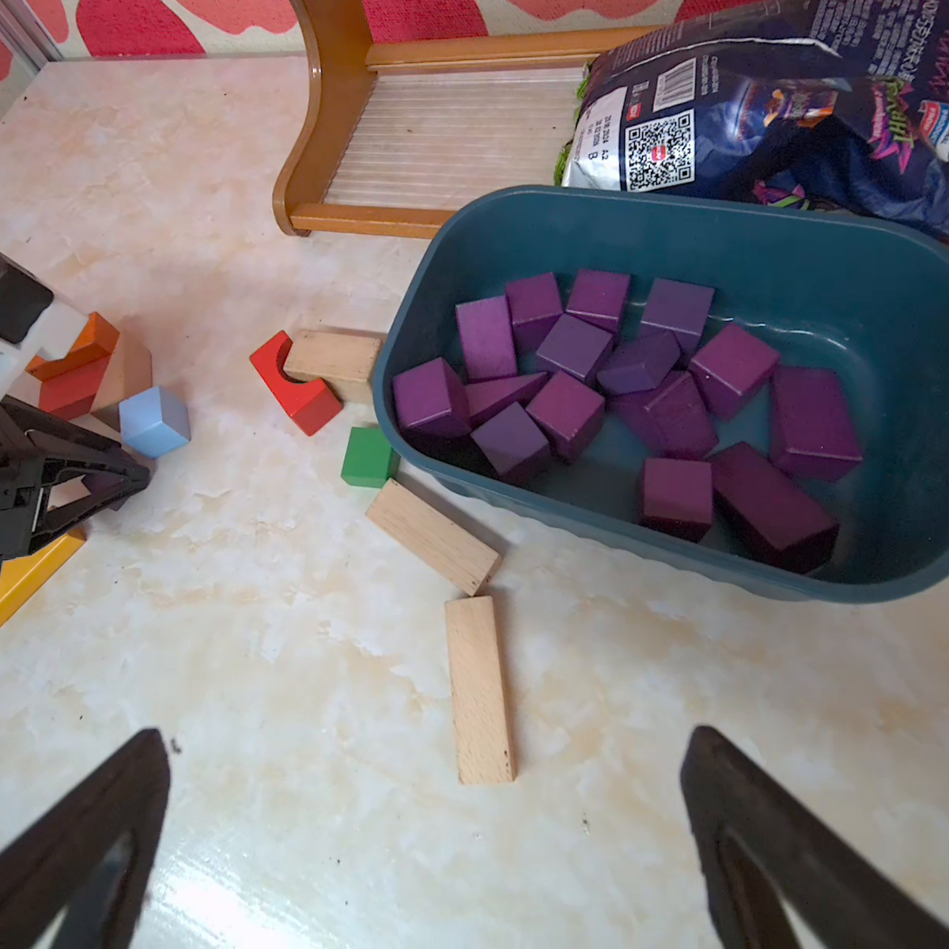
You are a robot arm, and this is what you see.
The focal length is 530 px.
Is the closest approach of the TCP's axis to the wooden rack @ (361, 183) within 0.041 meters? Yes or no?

No

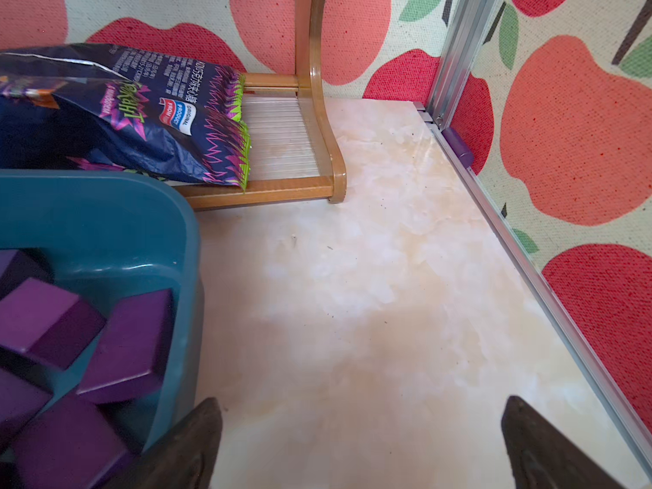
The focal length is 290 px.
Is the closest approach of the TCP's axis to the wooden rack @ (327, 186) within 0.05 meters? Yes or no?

Yes

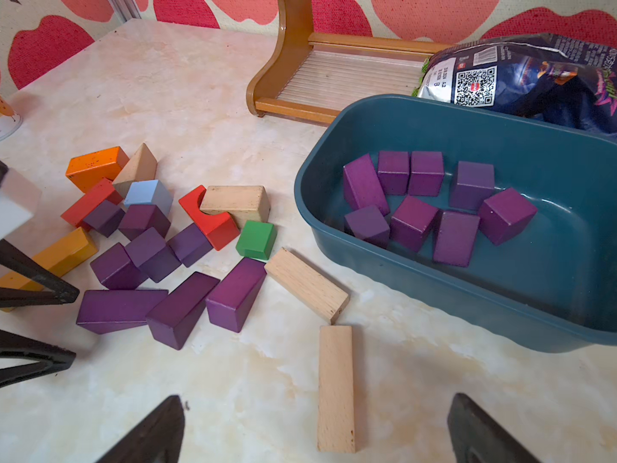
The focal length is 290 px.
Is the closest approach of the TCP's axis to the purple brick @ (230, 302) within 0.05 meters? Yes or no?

No

